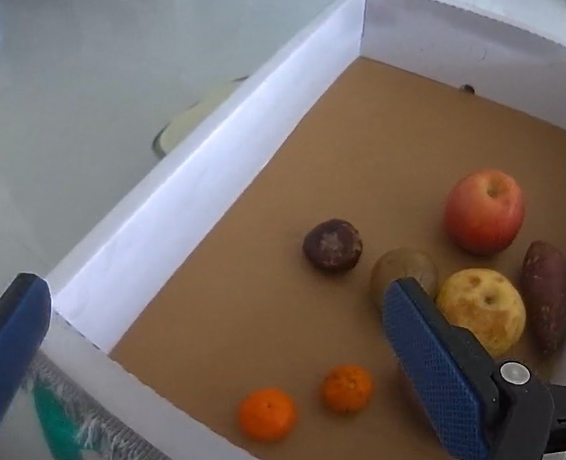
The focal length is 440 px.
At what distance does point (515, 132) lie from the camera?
0.424m

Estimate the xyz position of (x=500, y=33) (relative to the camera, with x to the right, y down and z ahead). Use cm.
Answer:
(24.2, -19.5, 39.6)

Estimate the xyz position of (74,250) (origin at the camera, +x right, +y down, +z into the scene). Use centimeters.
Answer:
(-11.1, 1.4, 21.8)

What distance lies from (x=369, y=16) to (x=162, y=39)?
132.8cm

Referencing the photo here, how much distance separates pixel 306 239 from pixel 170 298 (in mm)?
107

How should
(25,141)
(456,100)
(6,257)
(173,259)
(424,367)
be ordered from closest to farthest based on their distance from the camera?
1. (424,367)
2. (173,259)
3. (456,100)
4. (6,257)
5. (25,141)

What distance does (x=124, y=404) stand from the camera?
0.552 feet

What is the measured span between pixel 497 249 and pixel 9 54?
1952 mm

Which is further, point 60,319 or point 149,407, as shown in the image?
point 60,319

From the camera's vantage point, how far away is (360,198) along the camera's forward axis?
14.58 inches

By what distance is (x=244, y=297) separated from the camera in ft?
1.025

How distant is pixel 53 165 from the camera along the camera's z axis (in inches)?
44.75

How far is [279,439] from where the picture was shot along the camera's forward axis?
0.246 m

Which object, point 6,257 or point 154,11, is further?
point 154,11

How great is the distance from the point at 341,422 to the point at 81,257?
185 mm

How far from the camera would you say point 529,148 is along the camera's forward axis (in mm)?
410

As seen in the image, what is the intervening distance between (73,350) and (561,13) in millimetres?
2570

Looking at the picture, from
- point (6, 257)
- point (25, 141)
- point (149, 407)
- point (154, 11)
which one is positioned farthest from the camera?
point (154, 11)

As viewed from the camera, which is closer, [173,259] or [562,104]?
[173,259]

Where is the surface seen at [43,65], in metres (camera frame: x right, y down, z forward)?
(-0.937, -0.634, 1.454)

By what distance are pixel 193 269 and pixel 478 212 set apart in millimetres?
215

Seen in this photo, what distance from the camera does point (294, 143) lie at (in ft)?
1.340

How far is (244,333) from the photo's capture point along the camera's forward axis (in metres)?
0.296
